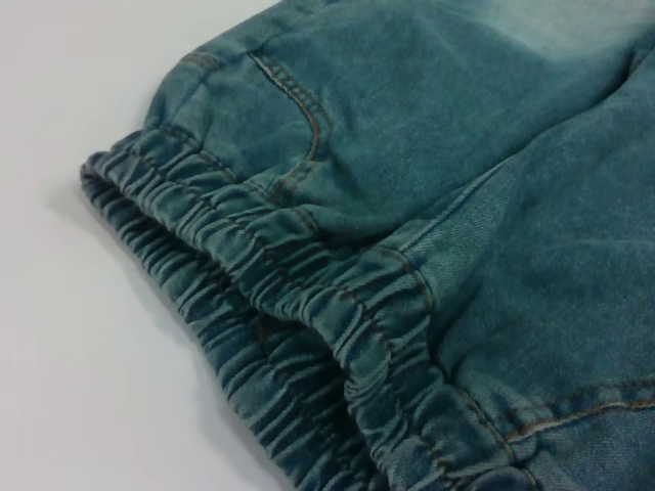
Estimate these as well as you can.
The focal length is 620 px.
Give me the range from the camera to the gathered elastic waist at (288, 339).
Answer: Approx. 24.0 centimeters.
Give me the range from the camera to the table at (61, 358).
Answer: Approx. 23.2 centimeters.
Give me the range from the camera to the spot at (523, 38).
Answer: Approx. 37.2 centimeters.
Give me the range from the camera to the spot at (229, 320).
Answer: Approx. 24.4 centimeters.
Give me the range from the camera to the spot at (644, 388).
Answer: Approx. 24.5 centimeters.
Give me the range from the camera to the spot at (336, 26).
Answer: Approx. 35.3 centimeters.
